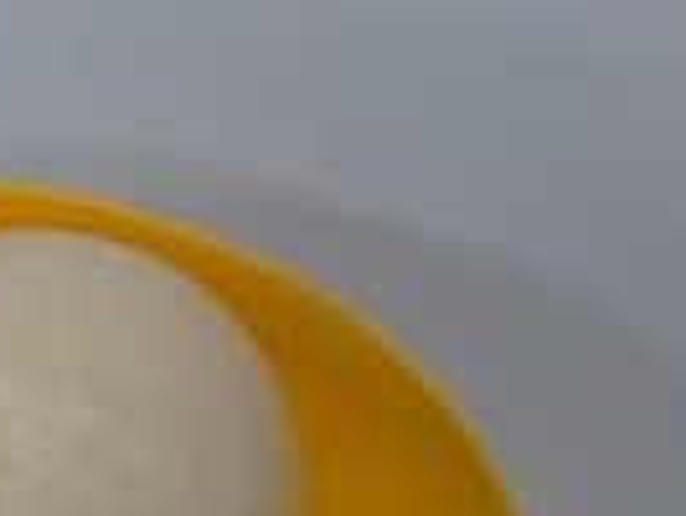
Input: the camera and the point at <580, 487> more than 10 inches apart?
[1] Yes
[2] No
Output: 2
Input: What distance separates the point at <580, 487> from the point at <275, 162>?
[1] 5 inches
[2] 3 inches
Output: 2
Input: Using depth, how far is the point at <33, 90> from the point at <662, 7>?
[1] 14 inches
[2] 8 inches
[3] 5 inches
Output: 3
